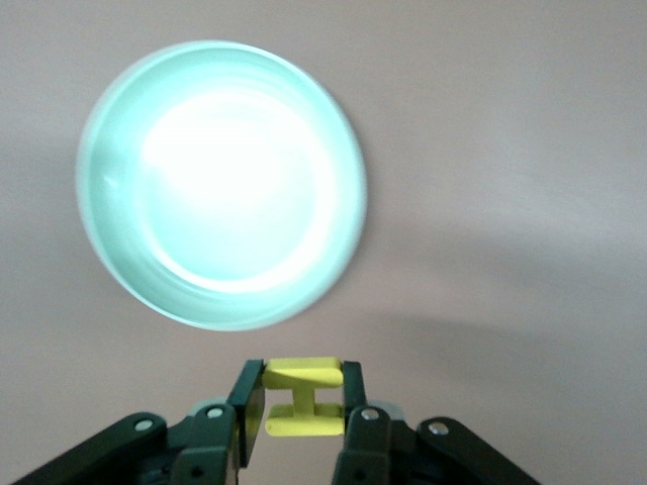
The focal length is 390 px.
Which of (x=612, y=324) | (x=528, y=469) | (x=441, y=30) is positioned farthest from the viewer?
(x=528, y=469)

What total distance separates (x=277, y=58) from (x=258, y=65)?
1.6 cm

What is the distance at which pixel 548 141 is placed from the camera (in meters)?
0.279

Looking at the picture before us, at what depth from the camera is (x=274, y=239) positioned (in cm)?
29.2

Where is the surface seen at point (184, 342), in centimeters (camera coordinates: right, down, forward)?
(-11.5, 7.7, 31.5)

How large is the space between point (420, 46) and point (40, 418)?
0.426m

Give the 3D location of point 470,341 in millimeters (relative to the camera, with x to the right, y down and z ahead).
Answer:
(111, 73, 302)

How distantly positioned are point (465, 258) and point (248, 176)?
0.172 m

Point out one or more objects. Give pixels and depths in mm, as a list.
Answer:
- yellow letter [301,397]: 150 mm

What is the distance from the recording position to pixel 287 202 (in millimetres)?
287

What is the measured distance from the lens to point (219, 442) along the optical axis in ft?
0.347

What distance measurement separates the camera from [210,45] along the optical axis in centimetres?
25.7

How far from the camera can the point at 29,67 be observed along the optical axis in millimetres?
292

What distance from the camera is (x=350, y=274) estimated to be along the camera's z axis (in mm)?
300

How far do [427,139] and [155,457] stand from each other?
25.2 centimetres

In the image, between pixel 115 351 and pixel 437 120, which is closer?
pixel 437 120

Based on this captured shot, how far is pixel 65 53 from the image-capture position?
28.9 cm

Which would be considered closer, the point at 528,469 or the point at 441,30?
the point at 441,30
